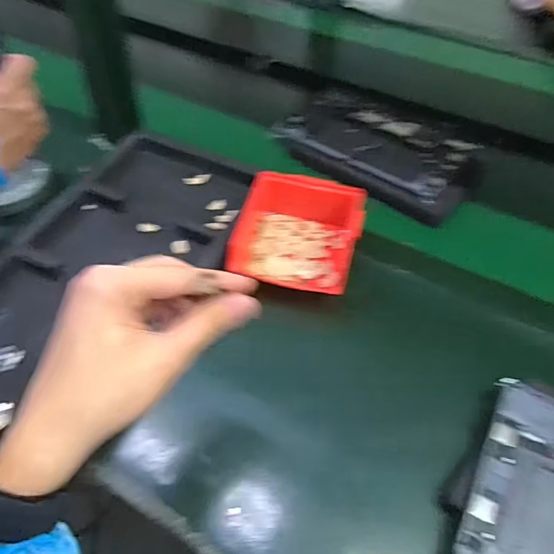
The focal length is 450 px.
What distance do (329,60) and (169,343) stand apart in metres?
1.205

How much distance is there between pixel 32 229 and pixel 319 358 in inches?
14.00

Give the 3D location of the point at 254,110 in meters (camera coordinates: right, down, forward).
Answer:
(-0.048, -0.350, 0.949)

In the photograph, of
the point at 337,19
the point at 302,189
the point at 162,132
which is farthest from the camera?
the point at 337,19

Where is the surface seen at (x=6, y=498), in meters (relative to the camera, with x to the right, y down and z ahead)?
(-0.135, 0.111, 0.226)

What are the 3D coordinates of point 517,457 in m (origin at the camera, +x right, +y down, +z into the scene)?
(0.201, 0.151, 0.379)

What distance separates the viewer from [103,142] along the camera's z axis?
0.670 metres

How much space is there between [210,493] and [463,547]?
23.5 centimetres

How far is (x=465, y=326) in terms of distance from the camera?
50.2 cm

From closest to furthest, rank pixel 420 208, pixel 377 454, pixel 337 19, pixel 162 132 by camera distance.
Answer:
1. pixel 377 454
2. pixel 420 208
3. pixel 162 132
4. pixel 337 19

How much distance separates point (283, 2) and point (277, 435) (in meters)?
1.036

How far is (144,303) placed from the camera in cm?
25.8

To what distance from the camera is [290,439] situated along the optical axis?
47.7 cm

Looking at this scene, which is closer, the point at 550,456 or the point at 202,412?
the point at 550,456

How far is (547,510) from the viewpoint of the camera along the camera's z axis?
14.17 inches

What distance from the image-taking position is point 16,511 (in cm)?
22.7

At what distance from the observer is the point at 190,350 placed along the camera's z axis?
0.267m

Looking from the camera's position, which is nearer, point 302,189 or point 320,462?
point 320,462

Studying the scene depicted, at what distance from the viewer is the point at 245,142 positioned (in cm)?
66.8

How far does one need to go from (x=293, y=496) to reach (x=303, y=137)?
0.475 metres

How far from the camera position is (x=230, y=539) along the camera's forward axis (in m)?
0.440

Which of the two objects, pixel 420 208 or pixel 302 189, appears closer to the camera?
pixel 302 189

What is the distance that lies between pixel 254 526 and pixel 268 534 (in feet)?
0.049
